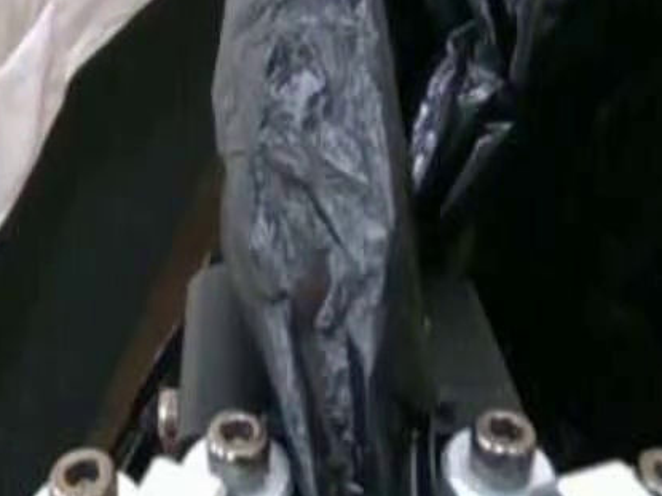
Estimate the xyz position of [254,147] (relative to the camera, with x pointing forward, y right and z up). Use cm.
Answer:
(11.0, -1.1, 1.1)

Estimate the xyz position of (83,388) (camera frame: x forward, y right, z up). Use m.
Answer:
(0.433, -0.143, -0.060)

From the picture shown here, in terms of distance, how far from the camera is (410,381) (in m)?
0.10

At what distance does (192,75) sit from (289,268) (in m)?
0.47

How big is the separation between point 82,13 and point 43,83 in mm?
47

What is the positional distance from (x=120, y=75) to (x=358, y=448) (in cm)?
39.5

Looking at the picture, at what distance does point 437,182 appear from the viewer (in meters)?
0.12

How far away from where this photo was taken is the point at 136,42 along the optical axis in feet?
1.55

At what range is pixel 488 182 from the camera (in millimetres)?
124

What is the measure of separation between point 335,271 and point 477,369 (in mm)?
23

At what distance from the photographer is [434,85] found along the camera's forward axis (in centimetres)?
12.3

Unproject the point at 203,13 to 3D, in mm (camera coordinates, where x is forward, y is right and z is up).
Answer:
(563, -95, 129)

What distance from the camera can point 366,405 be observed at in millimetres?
98

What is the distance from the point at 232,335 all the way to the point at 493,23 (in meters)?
0.05

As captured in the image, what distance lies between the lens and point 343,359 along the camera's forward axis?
0.327 ft

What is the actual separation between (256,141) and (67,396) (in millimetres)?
344

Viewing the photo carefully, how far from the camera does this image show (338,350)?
10.0cm

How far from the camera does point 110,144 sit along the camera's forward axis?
0.45 m
